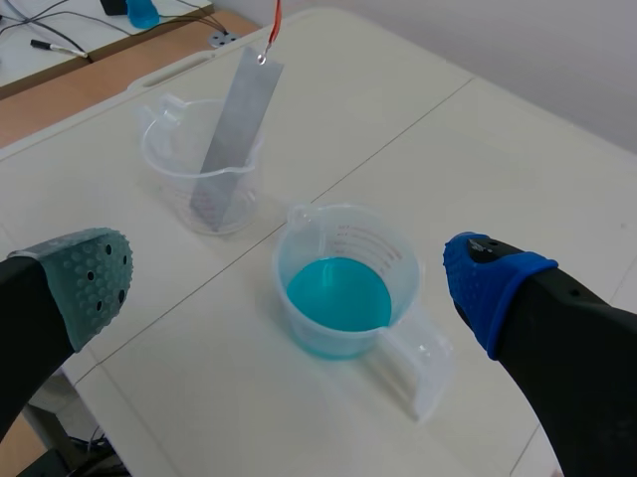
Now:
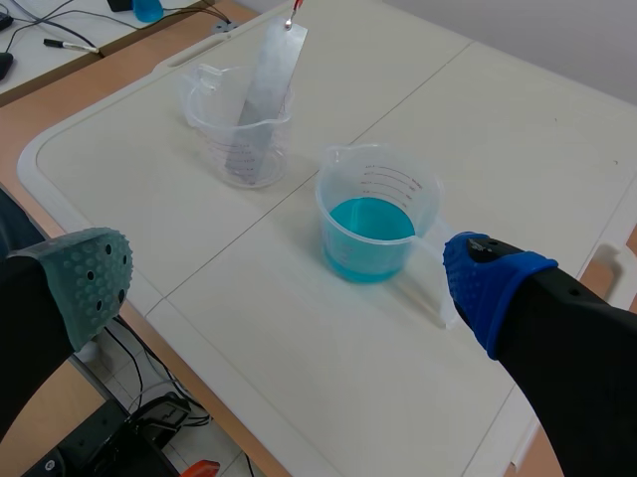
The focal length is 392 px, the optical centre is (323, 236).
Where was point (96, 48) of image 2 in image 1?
[84, 52]
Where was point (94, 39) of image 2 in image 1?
[83, 43]
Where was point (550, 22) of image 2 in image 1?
[559, 59]
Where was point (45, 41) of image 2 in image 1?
[32, 41]
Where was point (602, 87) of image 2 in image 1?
[610, 132]
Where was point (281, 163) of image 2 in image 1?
[249, 208]
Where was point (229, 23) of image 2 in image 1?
[226, 34]
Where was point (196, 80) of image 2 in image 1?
[157, 113]
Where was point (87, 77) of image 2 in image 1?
[71, 82]
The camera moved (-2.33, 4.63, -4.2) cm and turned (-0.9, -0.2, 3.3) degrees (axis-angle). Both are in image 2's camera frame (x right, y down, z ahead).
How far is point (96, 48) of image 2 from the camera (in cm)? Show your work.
Same point in image 1: (84, 52)
Lens distortion: small
With the camera's turn undone = (84, 52) rotated by (0.9, 0.2, -3.3) degrees = (74, 59)
Shift in x = 74 − 96 = -22 px
Pixels from centre = 74 − 323 = -249 px
Depth = (focal length × move right − pixels from centre × move ahead) ÷ shift = (392 × (-2.33) − (-249) × (-4.2)) ÷ (-22) = (-913.36 − 1045.8) ÷ (-22) = -1959.16 ÷ (-22) = 89.1 cm
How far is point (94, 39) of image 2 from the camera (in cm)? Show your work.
Same point in image 1: (83, 43)
Lens distortion: small
With the camera's turn undone = (83, 43) rotated by (0.9, 0.2, -3.3) degrees = (72, 50)
Shift in x = 72 − 94 = -22 px
Pixels from centre = 72 − 323 = -251 px
Depth = (focal length × move right − pixels from centre × move ahead) ÷ shift = (392 × (-2.33) − (-251) × (-4.2)) ÷ (-22) = (-913.36 − 1054.2) ÷ (-22) = -1967.56 ÷ (-22) = 89.4 cm
